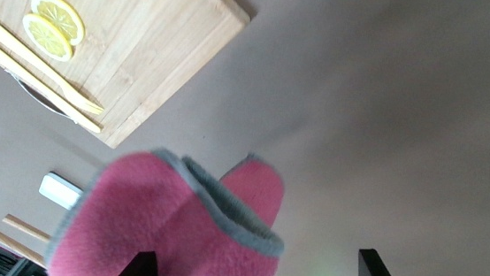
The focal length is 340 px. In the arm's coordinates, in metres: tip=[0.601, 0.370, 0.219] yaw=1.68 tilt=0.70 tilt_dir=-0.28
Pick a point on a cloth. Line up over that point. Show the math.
Cloth: at (173, 254)
Going straight down, the gripper lands at: (259, 255)
Error right in the image: about -0.038 m
Error up in the image: about 0.003 m
Image right, in the arm's axes = (cos(yaw), sin(yaw)) = (cos(1.68), sin(1.68)) = (-0.109, 0.994)
Image up, in the arm's axes = (-sin(yaw), cos(yaw)) = (-0.994, -0.109)
Move = error right * image right + error up * image up = -0.038 * (-0.109, 0.994) + 0.003 * (-0.994, -0.109) = (0.001, -0.038) m
New position = tip + move = (0.601, 0.370) + (0.001, -0.038) = (0.602, 0.332) m
Distance to move = sqrt(0.001^2 + (-0.038)^2) = 0.038 m
Lined up to begin with (within 0.02 m)? 0.038 >= 0.02, so no
